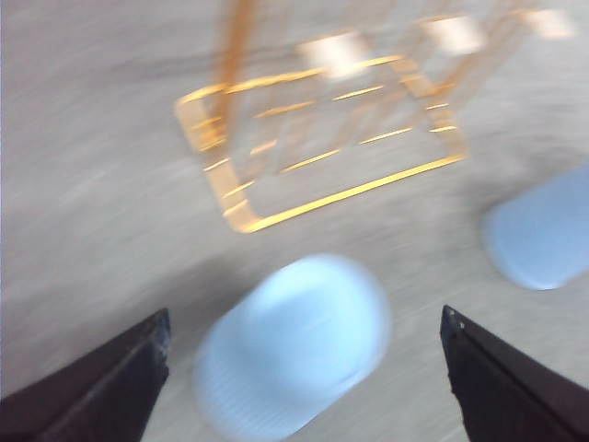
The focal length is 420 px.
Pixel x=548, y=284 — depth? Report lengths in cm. 35.7 cm
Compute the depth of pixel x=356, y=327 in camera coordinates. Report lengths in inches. 6.9 in
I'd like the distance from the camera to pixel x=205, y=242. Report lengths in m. 0.299 m
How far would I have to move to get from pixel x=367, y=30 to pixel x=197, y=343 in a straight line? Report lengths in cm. 37.2 cm
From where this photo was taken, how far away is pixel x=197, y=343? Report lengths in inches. 10.5 in
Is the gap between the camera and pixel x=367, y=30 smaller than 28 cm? No
